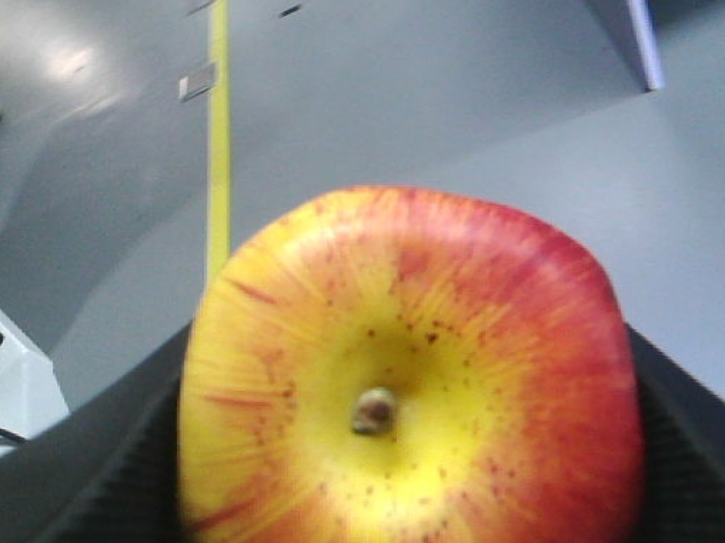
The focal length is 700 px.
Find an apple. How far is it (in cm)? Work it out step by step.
Position in the image: (410, 372)
Edges: (183, 371), (632, 371)
Size in pixels = 632 - 183 = 449 px
Real size ≈ 5.9 cm
Distance = focal length * real size / size in pixels = 700 * 5.9 / 449 = 9.2 cm
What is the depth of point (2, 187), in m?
2.218
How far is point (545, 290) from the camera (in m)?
0.094
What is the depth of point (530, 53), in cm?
158.9
